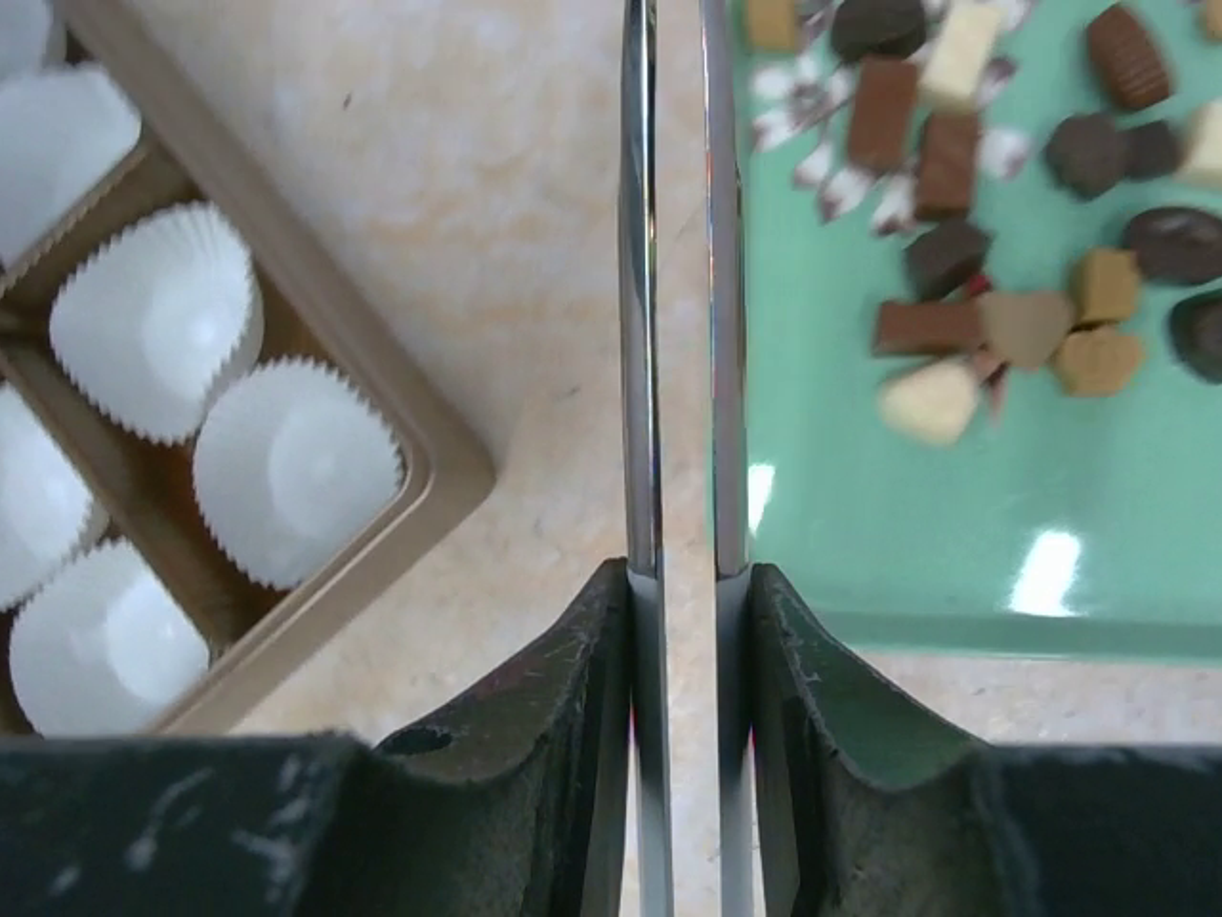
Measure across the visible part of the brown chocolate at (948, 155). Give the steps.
Physical size ≈ 3.4 cm
Edges: (942, 218), (952, 115)
Apparent size = sqrt((952 - 942)^2 + (218 - 115)^2) = 103 px
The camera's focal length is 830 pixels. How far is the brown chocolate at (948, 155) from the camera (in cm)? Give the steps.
Distance from the camera = focal length * physical size / apparent size = 830 * 3.4 / 103 = 27.4 cm
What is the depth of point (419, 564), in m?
0.32
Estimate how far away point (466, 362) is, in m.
0.32
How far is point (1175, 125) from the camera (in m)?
0.28
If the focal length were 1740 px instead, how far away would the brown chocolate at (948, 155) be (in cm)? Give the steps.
Distance from the camera = focal length * physical size / apparent size = 1740 * 3.4 / 103 = 57.4 cm
